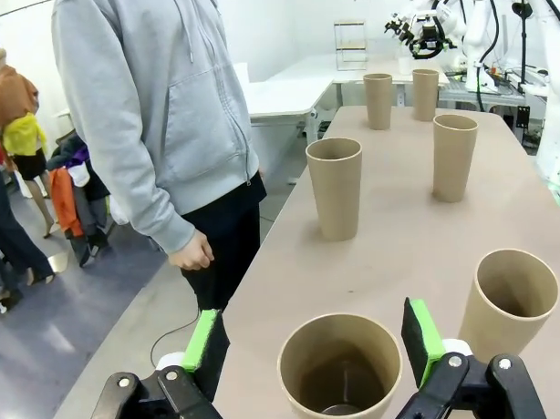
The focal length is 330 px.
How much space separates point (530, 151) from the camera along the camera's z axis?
2416mm

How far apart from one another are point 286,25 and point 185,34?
10.059 feet

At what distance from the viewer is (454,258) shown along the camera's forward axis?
47.5 cm

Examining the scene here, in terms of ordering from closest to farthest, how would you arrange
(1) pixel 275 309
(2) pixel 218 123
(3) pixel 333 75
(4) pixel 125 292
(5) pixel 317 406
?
(5) pixel 317 406, (1) pixel 275 309, (2) pixel 218 123, (4) pixel 125 292, (3) pixel 333 75

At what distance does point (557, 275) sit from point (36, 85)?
12.377 ft

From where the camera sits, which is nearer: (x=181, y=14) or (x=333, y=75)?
(x=181, y=14)

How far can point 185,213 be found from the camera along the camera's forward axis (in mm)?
680

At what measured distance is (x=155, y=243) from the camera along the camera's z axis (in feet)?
7.069

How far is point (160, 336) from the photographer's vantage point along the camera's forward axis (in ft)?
4.903

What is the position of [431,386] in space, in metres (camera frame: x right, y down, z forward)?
(0.040, 0.047, 0.073)

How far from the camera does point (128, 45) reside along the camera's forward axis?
1.562ft

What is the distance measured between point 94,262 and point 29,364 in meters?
0.891

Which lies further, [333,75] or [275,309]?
[333,75]

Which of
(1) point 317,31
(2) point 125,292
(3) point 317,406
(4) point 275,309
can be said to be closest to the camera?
(3) point 317,406

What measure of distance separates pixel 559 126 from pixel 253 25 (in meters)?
2.349

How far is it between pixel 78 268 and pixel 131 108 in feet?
6.650

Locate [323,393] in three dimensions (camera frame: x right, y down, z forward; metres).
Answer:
(0.041, 0.176, 0.282)

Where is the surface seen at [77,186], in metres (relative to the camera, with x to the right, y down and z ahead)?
(-1.126, -0.132, 1.600)

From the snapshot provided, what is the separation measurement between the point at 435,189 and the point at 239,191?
42.6cm

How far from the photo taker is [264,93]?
5.068 feet

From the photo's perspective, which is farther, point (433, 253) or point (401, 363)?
point (433, 253)

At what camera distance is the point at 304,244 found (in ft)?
1.847

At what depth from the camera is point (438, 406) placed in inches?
2.58
